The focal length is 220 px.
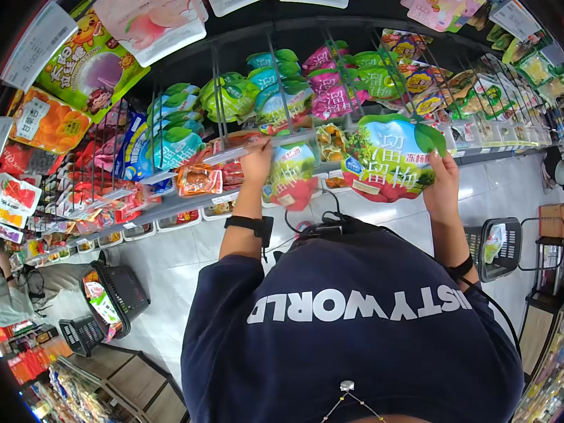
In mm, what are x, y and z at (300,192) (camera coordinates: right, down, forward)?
(41, -42, 485)

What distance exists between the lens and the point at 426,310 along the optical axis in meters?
0.159

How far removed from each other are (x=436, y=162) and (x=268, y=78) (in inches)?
16.29

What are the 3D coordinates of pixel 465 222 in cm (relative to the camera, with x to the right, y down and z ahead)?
(162.4, 9.8, 140.8)

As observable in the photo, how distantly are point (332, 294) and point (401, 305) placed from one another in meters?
0.071

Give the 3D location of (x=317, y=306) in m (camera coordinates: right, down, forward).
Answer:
(0.034, 0.093, 0.195)

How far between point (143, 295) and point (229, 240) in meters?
1.630

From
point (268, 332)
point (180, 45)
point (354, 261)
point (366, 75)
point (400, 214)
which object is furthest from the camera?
point (400, 214)

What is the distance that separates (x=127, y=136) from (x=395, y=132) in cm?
61.2

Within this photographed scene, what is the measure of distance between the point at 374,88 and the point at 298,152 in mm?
307

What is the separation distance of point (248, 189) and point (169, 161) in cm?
26.0

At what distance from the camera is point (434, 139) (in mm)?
234

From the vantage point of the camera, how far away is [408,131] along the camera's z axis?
0.246 meters

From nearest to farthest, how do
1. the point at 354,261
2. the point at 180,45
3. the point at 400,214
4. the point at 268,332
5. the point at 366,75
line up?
1. the point at 268,332
2. the point at 354,261
3. the point at 180,45
4. the point at 366,75
5. the point at 400,214

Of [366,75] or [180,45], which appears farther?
[366,75]

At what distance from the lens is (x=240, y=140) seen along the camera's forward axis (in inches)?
28.88

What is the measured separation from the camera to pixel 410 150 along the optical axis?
26.2 centimetres

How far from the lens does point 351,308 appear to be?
0.581 ft

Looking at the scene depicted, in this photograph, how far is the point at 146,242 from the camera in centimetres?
153.1

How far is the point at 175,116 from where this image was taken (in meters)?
0.469

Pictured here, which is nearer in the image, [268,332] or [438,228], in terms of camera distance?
[268,332]

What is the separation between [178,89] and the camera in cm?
47.0

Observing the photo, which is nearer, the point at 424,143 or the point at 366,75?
the point at 424,143
